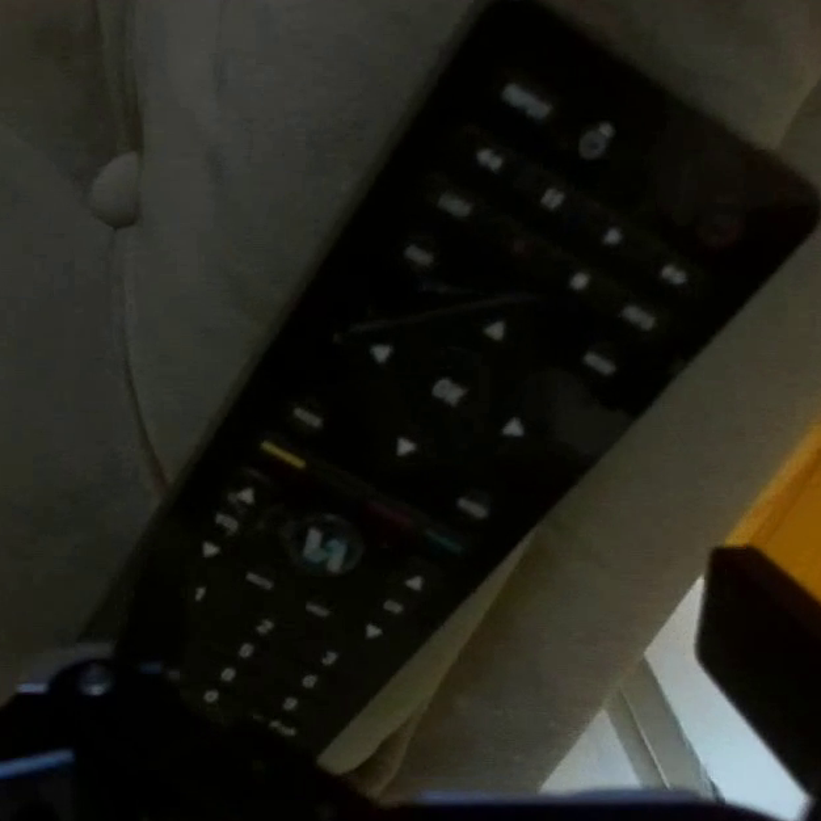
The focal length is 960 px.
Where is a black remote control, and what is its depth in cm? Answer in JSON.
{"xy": [575, 226], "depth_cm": 13.6}
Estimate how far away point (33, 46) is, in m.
0.267
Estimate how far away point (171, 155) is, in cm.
20.5
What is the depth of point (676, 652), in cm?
46.7
